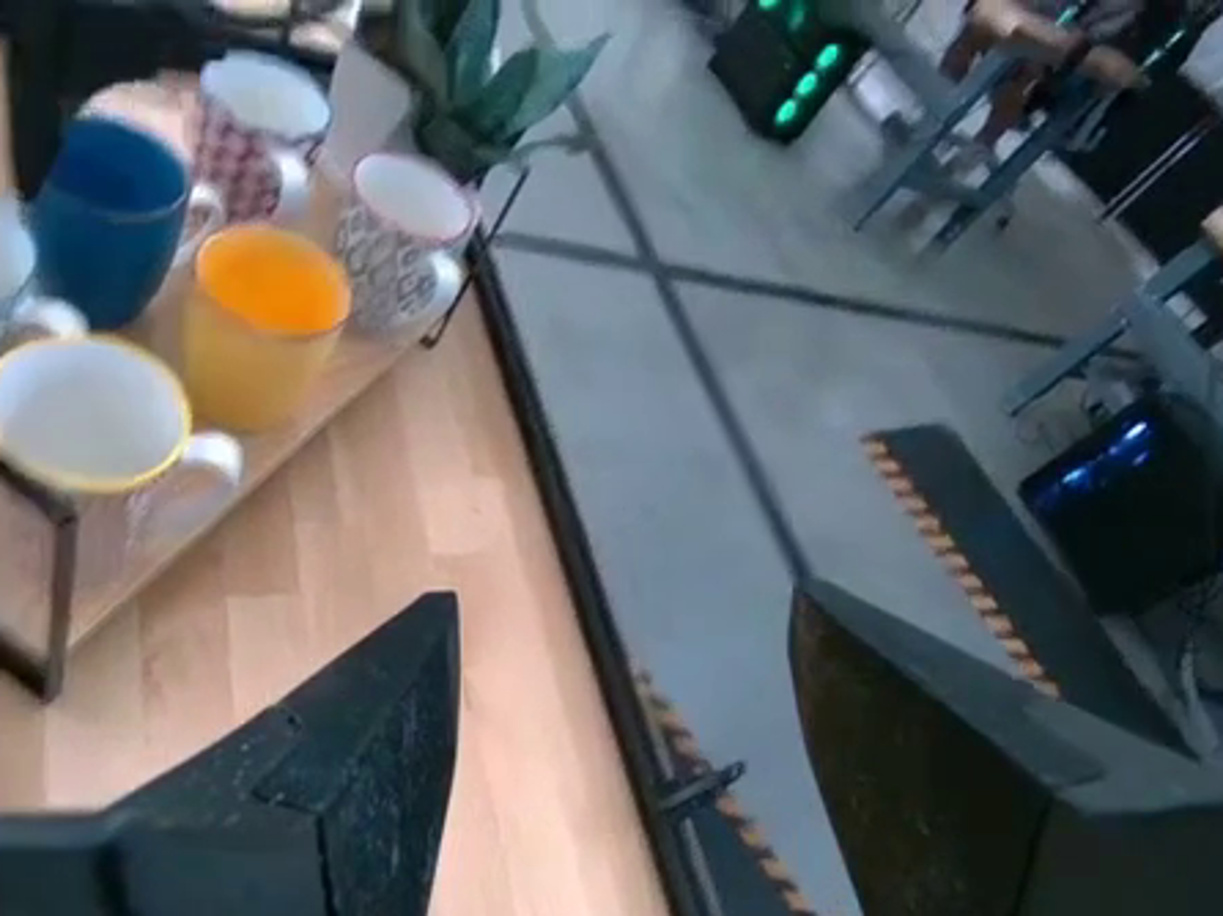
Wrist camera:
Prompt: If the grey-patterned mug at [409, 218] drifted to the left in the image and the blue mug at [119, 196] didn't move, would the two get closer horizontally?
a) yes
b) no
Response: a)

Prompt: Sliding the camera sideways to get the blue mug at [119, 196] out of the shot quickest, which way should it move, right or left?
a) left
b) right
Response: b)

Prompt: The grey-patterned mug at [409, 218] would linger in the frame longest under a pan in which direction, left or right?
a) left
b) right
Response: a)

